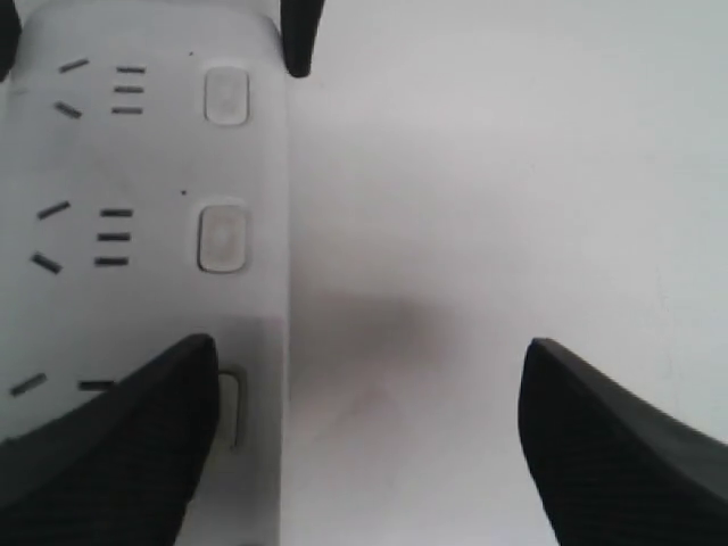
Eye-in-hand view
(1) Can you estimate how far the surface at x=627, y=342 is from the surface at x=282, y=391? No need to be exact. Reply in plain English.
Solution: As the crow flies, the surface at x=282, y=391 to the surface at x=627, y=342 is 0.11 m.
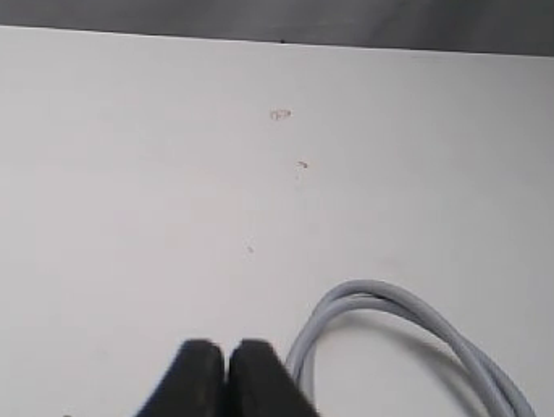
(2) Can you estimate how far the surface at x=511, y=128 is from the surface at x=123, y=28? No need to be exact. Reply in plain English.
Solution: As the crow flies, the surface at x=123, y=28 to the surface at x=511, y=128 is 0.53 m.
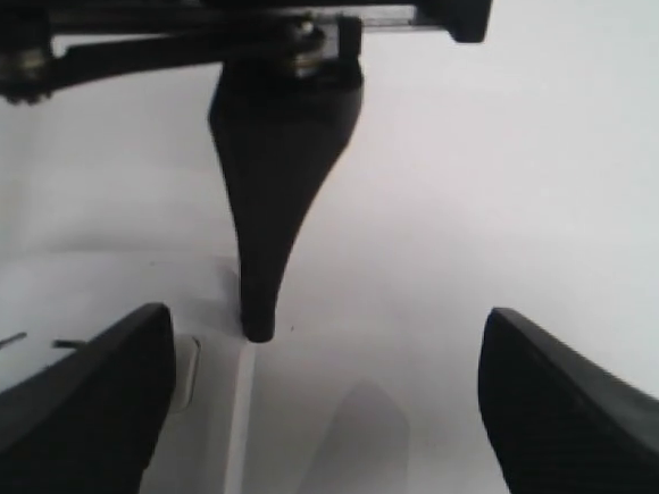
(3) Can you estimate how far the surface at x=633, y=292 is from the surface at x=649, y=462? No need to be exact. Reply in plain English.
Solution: As the crow flies, the surface at x=649, y=462 to the surface at x=633, y=292 is 0.11 m.
